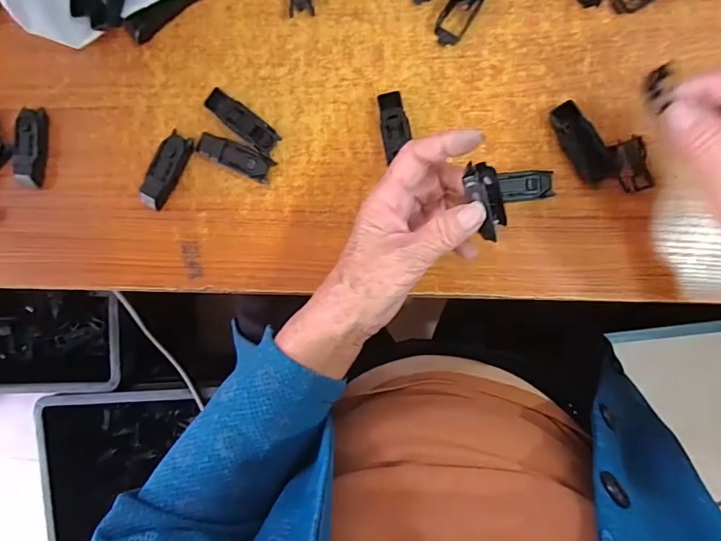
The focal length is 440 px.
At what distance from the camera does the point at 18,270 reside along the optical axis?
387 millimetres

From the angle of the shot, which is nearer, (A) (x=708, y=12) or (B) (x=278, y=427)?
(B) (x=278, y=427)

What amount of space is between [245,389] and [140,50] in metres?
0.293

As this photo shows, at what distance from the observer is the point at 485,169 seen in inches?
10.80

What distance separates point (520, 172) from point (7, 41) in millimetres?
446

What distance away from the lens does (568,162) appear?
33.9cm

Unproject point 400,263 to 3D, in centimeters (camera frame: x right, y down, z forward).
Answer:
(2.4, -0.4, 25.9)

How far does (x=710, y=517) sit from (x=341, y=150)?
1.129 ft

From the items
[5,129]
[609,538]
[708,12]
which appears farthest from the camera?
[5,129]

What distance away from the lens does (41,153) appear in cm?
37.2

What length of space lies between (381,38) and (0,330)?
783 millimetres

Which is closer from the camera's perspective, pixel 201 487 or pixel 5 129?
pixel 201 487

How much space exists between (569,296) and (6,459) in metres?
1.360

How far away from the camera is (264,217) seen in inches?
14.41

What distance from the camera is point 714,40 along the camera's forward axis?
32.5 cm

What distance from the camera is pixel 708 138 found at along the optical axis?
238 millimetres

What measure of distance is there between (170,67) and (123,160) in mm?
89

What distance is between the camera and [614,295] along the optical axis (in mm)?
339

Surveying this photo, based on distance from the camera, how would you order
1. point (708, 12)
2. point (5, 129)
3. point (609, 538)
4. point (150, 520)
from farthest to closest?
point (5, 129)
point (708, 12)
point (150, 520)
point (609, 538)

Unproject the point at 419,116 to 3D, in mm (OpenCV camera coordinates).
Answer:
(47, -124, 351)

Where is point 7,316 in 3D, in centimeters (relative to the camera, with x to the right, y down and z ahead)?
(-59.9, 7.8, 73.2)

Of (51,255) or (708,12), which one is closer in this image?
(708,12)

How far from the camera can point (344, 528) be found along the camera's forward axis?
0.245 meters
